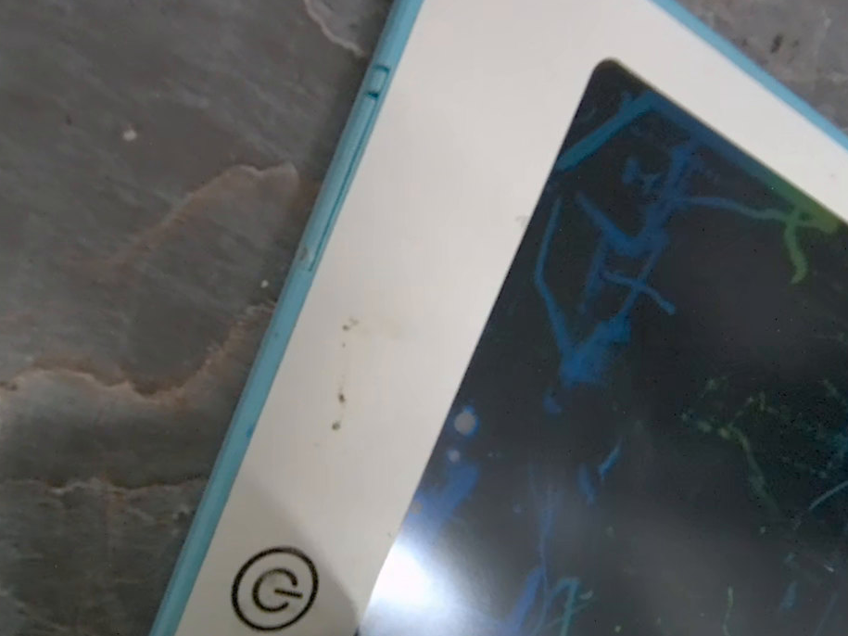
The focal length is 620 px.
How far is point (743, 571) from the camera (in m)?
0.116
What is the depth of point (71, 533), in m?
0.087
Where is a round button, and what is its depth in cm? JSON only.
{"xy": [275, 578], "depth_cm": 9.2}
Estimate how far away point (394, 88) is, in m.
0.083
